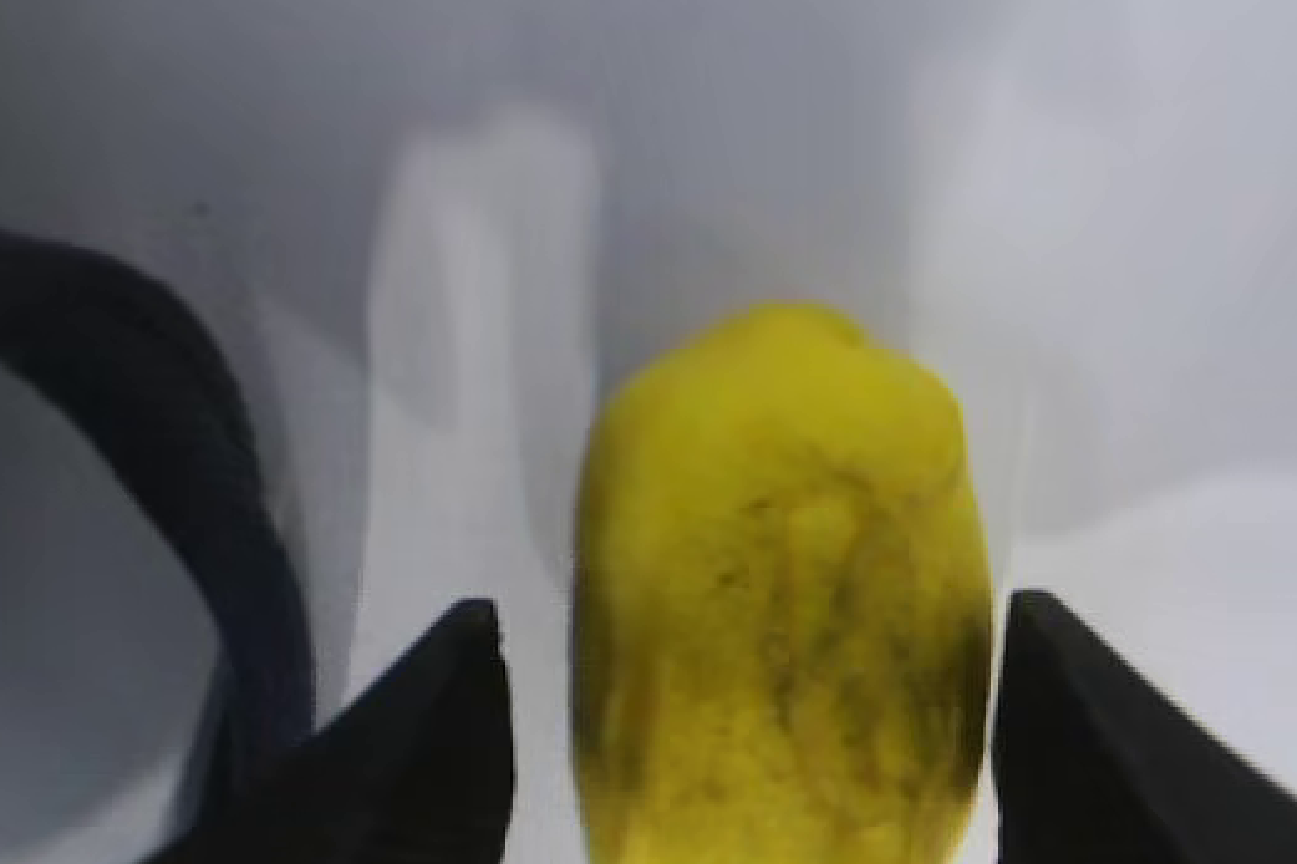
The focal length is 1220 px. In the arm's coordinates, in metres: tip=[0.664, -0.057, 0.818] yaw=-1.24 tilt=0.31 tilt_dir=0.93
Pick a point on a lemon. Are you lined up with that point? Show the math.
Lemon: at (782, 643)
Spot straight below the gripper: (743, 681)
Error right in the picture ≈ 0.005 m
Error up in the picture ≈ 0.009 m
Picture right, in the arm's axes = (cos(yaw), sin(yaw)) = (cos(-1.24), sin(-1.24)) = (0.325, -0.946)
Picture up, in the arm's axes = (-sin(yaw), cos(yaw)) = (0.946, 0.325)
Move = error right × picture right + error up × picture up = 0.005 × (0.325, -0.946) + 0.009 × (0.946, 0.325) = (0.010, -0.002) m
Target = tip + move = (0.664, -0.057) + (0.010, -0.002) = (0.674, -0.059) m
Distance to move = √(0.010² + (-0.002)²) = 0.010 m
Lined up (within 0.02 m)? 0.010 < 0.02, so yes
